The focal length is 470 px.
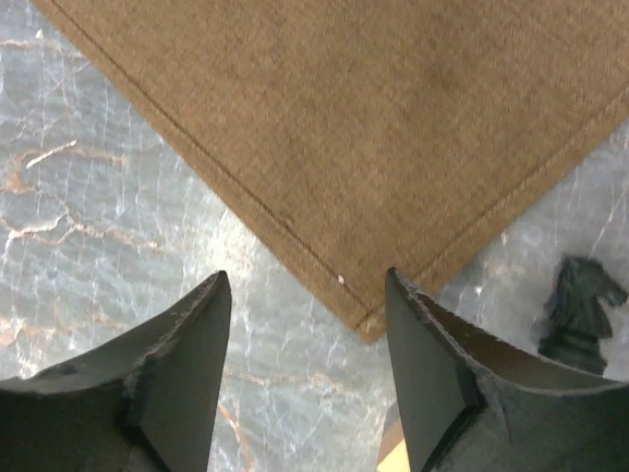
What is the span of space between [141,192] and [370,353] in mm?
133

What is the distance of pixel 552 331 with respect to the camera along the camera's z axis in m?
0.190

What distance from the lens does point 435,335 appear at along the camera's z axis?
0.094 m

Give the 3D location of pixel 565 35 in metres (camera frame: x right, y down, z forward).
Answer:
(0.096, -0.077, 0.178)

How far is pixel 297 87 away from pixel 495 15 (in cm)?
8.4

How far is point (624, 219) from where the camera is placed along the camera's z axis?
7.14 inches

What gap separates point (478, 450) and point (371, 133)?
151 mm

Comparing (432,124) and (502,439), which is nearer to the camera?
(502,439)

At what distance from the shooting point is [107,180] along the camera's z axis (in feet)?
0.765

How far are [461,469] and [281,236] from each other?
14.9 cm

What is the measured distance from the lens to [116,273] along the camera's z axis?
0.784ft

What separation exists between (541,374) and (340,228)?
0.140 meters

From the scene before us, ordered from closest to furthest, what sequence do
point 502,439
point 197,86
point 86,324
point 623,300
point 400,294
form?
point 502,439
point 400,294
point 623,300
point 197,86
point 86,324

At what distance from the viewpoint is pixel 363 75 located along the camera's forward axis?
0.197 metres

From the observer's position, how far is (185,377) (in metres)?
0.096

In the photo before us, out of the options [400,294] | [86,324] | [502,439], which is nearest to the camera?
[502,439]

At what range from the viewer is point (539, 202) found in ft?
0.616

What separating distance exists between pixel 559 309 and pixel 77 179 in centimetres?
22.9

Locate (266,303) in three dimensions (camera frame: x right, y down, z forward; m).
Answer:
(-0.022, 0.032, 0.221)

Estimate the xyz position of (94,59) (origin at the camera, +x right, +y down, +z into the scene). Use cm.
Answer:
(-10.6, -8.5, 22.5)

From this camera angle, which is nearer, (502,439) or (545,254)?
(502,439)

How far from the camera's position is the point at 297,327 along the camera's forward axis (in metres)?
0.219

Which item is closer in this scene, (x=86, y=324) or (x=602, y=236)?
(x=602, y=236)
